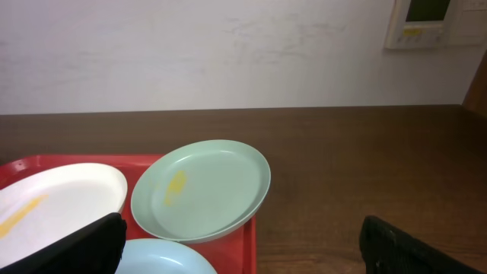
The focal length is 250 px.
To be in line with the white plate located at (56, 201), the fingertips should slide 0.26 metres to the left.
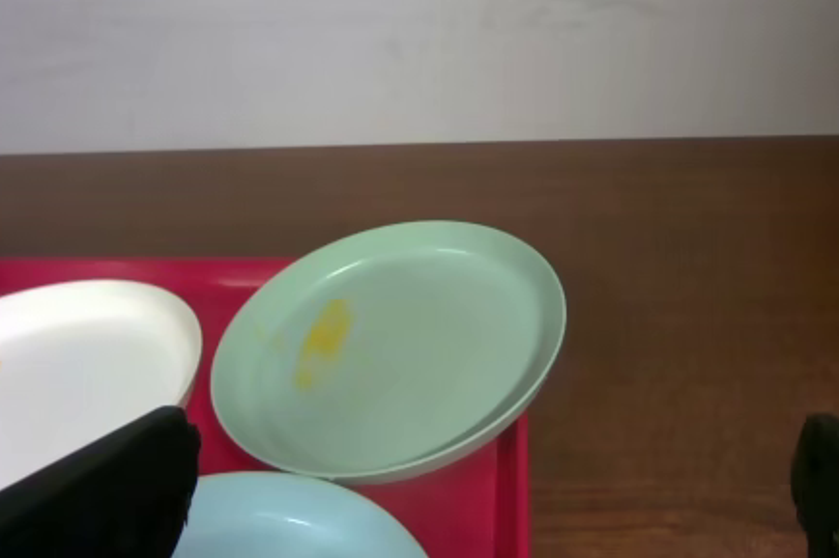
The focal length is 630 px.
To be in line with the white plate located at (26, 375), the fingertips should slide 0.26 metres to the left.
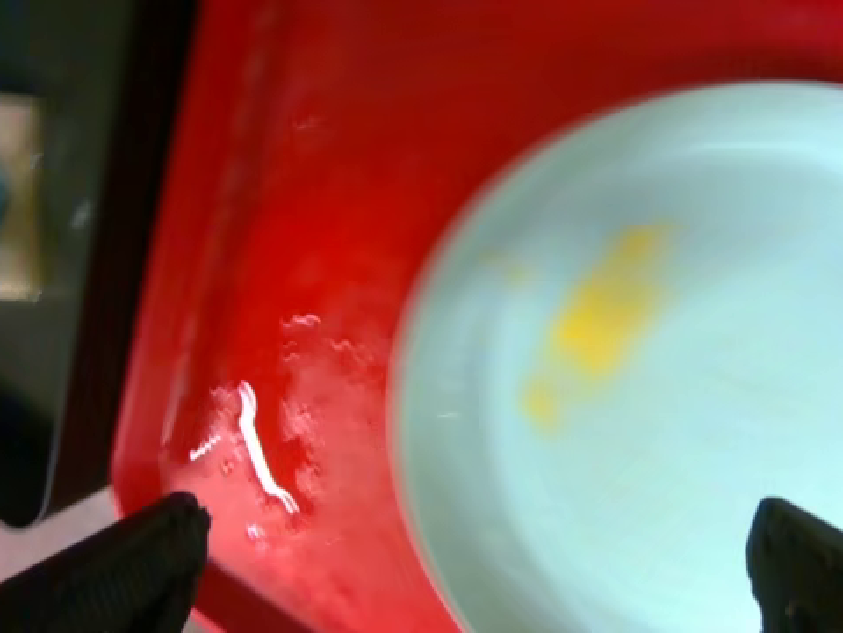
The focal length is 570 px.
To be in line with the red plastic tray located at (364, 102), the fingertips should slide 0.04 metres to the left.
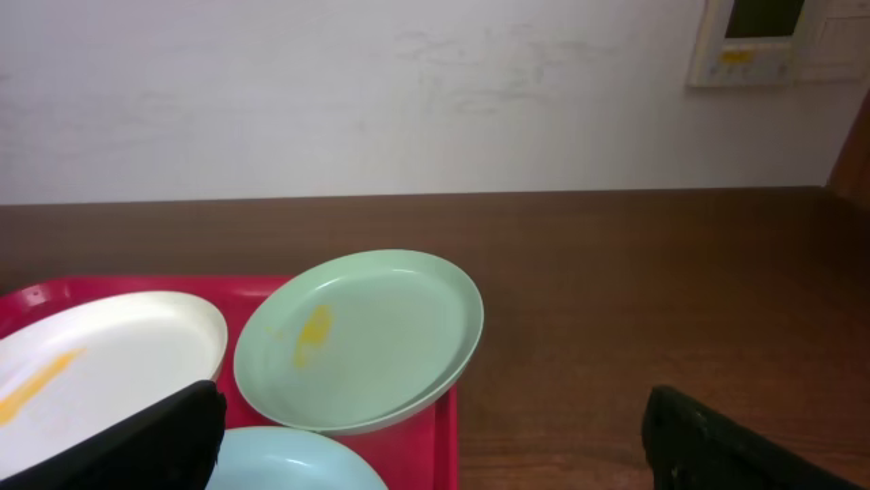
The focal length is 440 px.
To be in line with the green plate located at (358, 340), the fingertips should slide 0.06 metres to the left.
